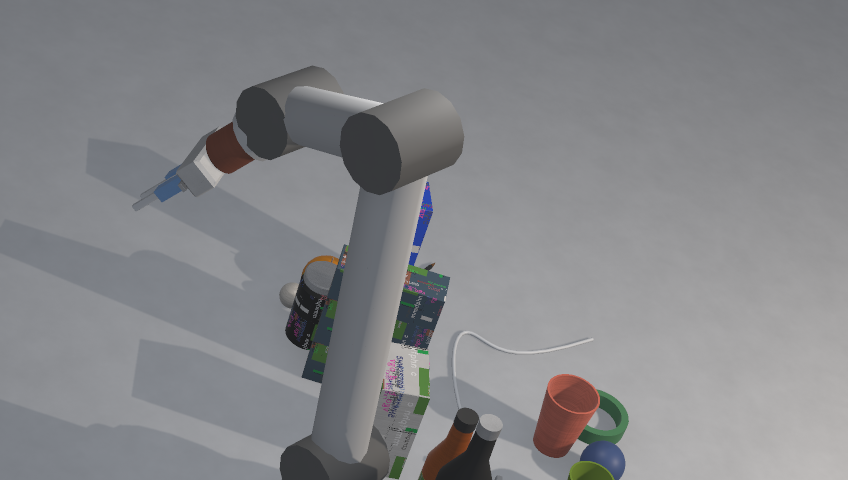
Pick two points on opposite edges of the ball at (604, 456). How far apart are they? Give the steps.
True span ≈ 6.0 cm
Edges: (587, 446), (624, 467)
Apparent span = √((624 - 587)² + (467 - 446)²) = 43 px
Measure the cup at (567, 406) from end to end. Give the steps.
True span ≈ 12.3 cm
Edges: (544, 453), (581, 378)
Apparent span = √((581 - 544)² + (453 - 378)²) = 84 px
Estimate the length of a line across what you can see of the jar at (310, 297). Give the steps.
True span ≈ 13.4 cm
Edges: (295, 344), (322, 261)
Apparent span = √((322 - 295)² + (344 - 261)²) = 87 px
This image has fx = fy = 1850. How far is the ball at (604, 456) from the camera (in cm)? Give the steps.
Depth = focal length × true span / apparent span = 1850 × 6.0 / 43 = 258.1 cm
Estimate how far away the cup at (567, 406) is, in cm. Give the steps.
Depth = focal length × true span / apparent span = 1850 × 12.3 / 84 = 270.9 cm
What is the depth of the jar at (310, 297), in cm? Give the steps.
Depth = focal length × true span / apparent span = 1850 × 13.4 / 87 = 284.9 cm
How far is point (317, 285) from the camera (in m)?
2.681
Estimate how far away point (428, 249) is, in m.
3.020
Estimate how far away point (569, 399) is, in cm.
273.6
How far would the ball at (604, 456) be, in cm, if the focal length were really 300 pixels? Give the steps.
Depth = focal length × true span / apparent span = 300 × 6.0 / 43 = 41.9 cm
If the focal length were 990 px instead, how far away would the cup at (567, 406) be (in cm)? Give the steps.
Depth = focal length × true span / apparent span = 990 × 12.3 / 84 = 145.0 cm
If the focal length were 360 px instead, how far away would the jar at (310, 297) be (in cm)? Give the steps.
Depth = focal length × true span / apparent span = 360 × 13.4 / 87 = 55.4 cm
